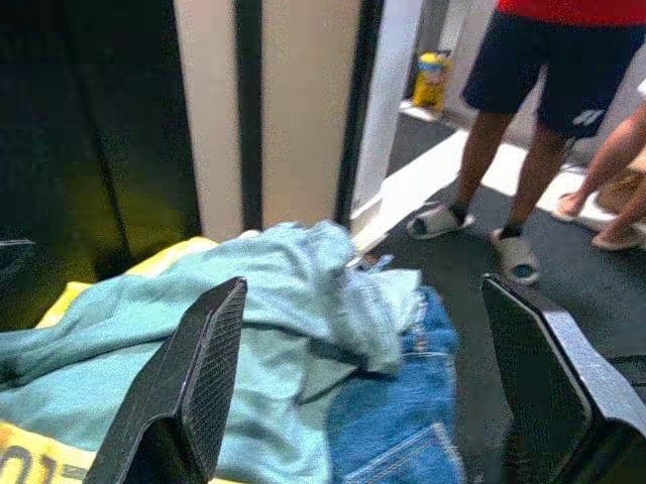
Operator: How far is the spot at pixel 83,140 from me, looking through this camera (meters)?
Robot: 0.312 m
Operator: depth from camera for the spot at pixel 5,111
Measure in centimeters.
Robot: 26.4 cm
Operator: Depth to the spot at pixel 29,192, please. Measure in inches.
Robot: 11.7 in
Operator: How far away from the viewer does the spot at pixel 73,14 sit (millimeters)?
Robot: 271 mm
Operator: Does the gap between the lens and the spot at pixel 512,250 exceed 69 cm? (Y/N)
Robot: Y
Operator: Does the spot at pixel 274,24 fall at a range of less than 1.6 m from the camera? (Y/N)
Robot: Y
